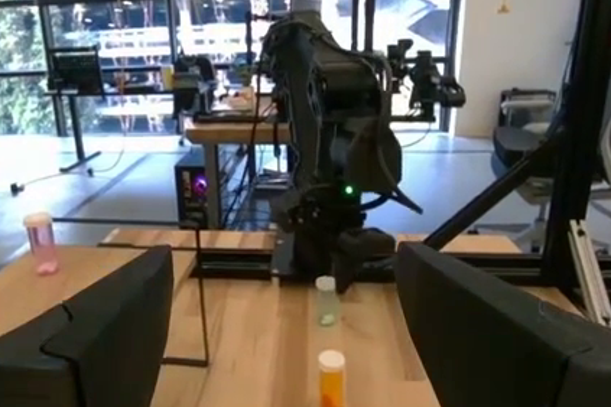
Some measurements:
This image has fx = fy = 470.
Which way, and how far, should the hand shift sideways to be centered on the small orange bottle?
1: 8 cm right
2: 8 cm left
1
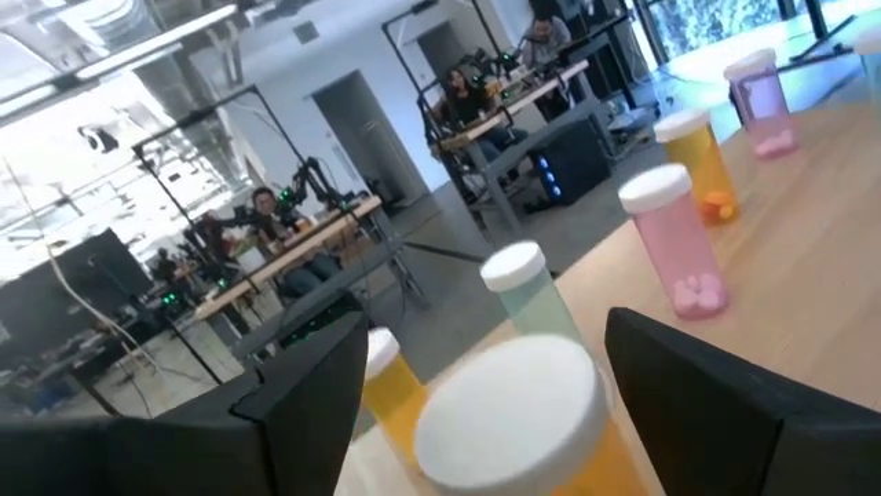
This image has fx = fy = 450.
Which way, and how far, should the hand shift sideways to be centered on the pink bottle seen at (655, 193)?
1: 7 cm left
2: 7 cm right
2
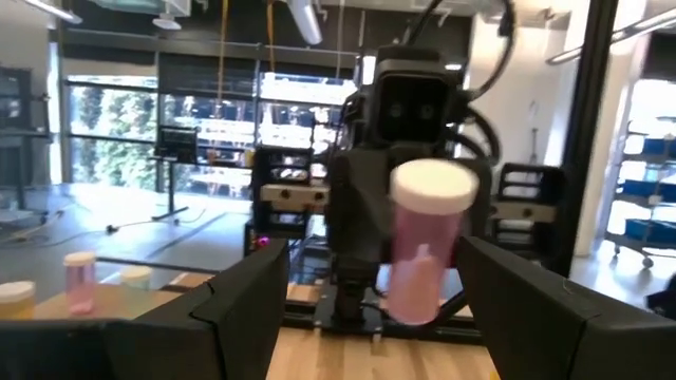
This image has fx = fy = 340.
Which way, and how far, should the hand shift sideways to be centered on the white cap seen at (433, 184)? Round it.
2 cm right
